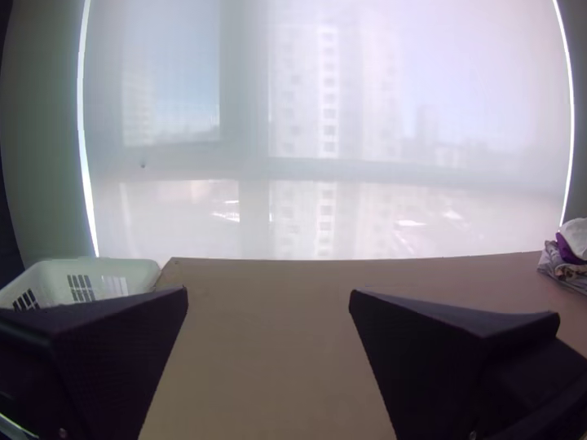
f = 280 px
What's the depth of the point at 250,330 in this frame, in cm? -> 38.3 cm
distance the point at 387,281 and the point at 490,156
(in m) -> 0.627 m
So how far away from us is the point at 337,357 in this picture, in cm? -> 33.4 cm
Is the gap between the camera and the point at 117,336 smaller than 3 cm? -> No
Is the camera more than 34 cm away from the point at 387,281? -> Yes
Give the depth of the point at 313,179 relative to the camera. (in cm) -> 77.8 cm
